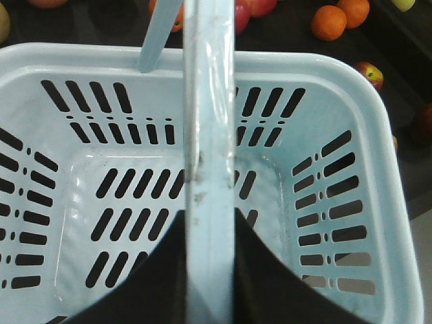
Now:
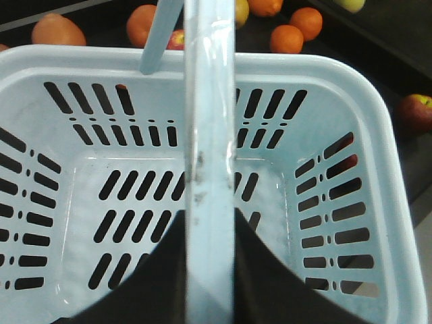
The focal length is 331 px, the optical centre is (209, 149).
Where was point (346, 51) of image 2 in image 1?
[384, 47]
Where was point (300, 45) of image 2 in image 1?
[341, 30]
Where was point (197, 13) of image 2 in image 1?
moved
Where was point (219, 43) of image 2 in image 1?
moved
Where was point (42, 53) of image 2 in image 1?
moved
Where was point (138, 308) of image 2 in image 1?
on the gripper
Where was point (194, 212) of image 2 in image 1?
moved
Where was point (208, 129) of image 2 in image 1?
moved
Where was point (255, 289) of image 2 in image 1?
on the gripper
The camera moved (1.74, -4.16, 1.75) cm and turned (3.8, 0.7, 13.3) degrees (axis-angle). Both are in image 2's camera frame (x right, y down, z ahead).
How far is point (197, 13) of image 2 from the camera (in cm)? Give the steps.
In image 1: it moved, so can't triangulate
Depth by eye ≈ 10.4 cm
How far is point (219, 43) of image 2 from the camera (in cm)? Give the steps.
In image 1: it moved, so can't triangulate
Depth by eye ≈ 10.3 cm
